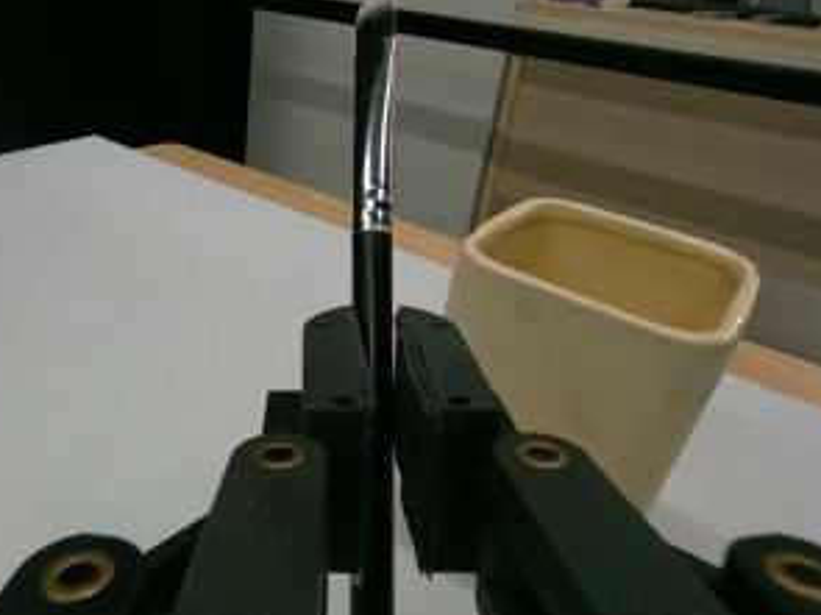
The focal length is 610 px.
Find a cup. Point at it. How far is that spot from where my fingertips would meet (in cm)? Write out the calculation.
Where the fingertips would meet: pixel (372, 357), depth ≈ 11.2 cm
Cup: pixel (596, 307), depth ≈ 16.2 cm
Ahead = object depth − fingertip depth = 16.2 − 11.2 = 5.0 cm
Right of the fingertips ≈ 6.4 cm
Down from the fingertips ≈ -1.1 cm
Total distance = √(ahead² + right² + down²) = √(5.0² + 6.4² + (-1.1)²) = 8.2 cm
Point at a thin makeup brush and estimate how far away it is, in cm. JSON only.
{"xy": [371, 582], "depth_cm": 8.1}
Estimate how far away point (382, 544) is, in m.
0.08
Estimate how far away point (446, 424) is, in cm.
7.2
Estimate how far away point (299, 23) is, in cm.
161.4
